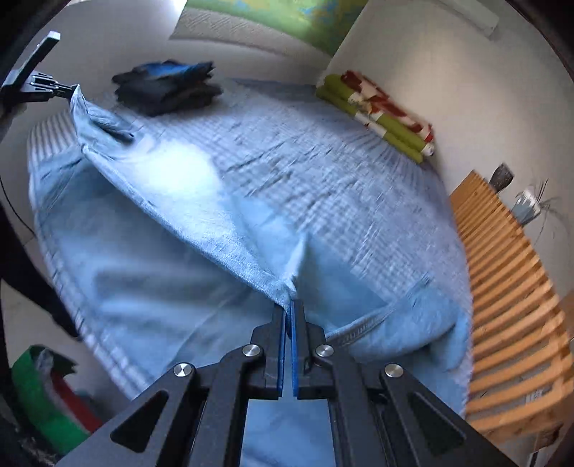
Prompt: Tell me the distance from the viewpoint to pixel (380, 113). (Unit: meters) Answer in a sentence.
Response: Pixel (380, 113) is at a depth of 1.103 meters.

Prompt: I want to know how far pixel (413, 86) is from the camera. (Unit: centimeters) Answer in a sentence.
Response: The distance from the camera to pixel (413, 86) is 115.0 centimeters.

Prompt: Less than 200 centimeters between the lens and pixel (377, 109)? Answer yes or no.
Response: yes

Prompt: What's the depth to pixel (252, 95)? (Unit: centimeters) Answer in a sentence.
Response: In camera coordinates, pixel (252, 95) has a depth of 72.6 centimeters.

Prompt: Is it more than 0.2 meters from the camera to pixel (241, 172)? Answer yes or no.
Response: yes

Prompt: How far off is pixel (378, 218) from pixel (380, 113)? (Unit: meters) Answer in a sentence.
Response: Pixel (378, 218) lies at a distance from pixel (380, 113) of about 1.055 meters.

